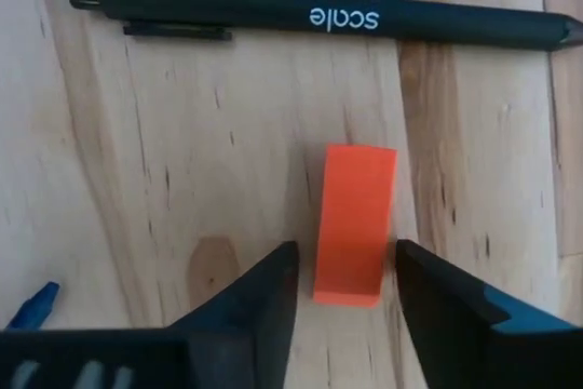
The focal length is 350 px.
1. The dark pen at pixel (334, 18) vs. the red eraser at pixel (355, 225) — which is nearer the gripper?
red eraser
